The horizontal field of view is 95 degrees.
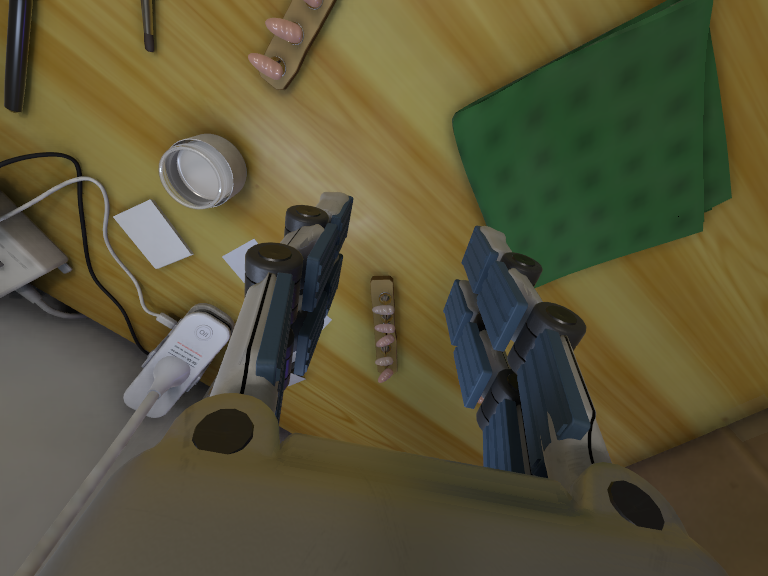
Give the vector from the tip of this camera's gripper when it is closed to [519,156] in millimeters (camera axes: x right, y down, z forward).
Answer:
(88, -88, 99)

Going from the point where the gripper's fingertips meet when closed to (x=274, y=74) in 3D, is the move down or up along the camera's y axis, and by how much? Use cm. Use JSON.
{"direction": "up", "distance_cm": 12.5}

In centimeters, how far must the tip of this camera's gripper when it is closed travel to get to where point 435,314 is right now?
19.3

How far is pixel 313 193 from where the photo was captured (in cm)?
27.9

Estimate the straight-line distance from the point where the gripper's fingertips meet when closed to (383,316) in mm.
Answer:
176

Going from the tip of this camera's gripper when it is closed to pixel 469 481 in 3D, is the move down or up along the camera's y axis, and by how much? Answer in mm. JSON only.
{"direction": "down", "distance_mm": 34}

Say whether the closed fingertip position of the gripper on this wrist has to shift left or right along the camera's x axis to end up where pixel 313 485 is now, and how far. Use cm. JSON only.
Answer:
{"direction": "left", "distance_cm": 1.6}

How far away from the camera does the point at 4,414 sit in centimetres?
27.8

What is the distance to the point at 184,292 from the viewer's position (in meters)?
0.33

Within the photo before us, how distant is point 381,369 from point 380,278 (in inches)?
4.20

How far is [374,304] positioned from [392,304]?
16 millimetres

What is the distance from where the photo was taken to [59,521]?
20.9cm

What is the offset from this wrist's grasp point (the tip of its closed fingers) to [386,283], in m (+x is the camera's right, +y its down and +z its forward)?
(-0.005, 0.000, 0.162)

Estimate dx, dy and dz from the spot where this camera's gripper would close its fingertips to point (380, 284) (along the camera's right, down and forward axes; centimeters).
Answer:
(-1.1, 0.1, 16.3)

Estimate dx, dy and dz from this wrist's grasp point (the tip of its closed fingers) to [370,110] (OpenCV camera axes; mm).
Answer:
(-17, -120, 99)

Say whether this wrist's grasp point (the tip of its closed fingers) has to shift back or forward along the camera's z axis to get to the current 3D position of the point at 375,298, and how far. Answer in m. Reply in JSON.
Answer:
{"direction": "forward", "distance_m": 0.170}

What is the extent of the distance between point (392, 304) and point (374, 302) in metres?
0.02

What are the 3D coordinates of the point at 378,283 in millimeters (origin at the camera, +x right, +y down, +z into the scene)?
(-5, -4, 311)

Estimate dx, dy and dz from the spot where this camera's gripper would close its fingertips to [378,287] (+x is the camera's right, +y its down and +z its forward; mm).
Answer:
(-12, 4, 164)

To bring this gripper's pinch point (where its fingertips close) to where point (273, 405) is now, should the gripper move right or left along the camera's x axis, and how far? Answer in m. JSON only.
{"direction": "left", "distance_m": 0.028}
